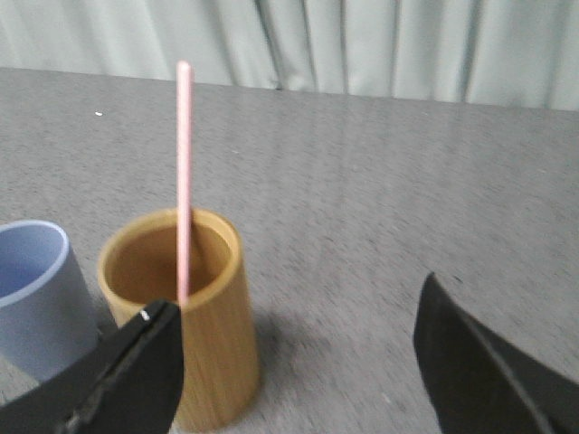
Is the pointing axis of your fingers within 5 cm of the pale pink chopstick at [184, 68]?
No
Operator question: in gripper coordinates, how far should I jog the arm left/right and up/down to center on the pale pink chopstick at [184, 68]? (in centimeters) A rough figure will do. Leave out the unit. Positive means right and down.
(-6, -5)
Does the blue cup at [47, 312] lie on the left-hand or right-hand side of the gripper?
left
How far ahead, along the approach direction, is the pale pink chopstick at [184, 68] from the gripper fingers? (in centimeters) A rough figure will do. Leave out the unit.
17
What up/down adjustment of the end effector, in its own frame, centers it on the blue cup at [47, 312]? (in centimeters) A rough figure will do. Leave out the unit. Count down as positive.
10
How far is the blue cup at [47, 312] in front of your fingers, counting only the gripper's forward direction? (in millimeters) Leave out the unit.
150
